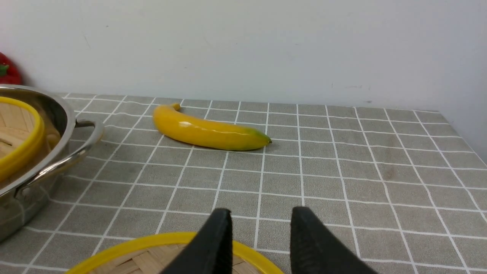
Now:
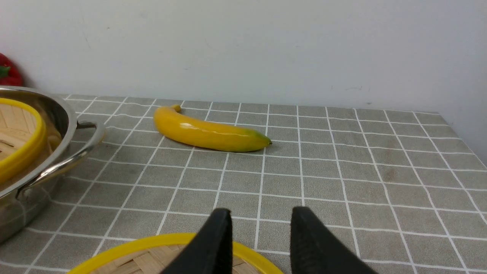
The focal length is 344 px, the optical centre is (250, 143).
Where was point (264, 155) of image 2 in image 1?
[263, 154]
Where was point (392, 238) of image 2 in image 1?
[392, 237]
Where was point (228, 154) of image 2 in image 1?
[227, 153]
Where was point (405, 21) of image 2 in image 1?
[405, 19]
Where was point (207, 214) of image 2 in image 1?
[207, 213]
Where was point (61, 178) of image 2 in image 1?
[59, 177]
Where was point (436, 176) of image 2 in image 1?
[437, 175]
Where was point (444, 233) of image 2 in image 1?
[445, 231]
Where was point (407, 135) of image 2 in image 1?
[407, 134]
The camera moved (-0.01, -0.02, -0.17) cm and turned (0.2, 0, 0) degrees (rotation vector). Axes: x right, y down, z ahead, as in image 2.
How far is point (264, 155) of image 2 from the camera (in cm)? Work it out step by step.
Match in image 1: (263, 154)
Lens distortion: small
With the camera's turn undone = (263, 154) rotated by (-0.2, 0, 0) degrees = (263, 155)
Shift in x = 263 - 264 = -1 px, too small to triangulate
Depth by eye ~ 44.9 cm
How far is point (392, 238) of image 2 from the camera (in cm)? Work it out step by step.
Match in image 1: (392, 237)
Lens distortion: small
With the camera's turn undone = (392, 237) rotated by (-0.2, 0, 0) degrees = (392, 238)
Shift in x = 392 - 392 = 0 px, too small to triangulate
Depth by eye ~ 33.1 cm
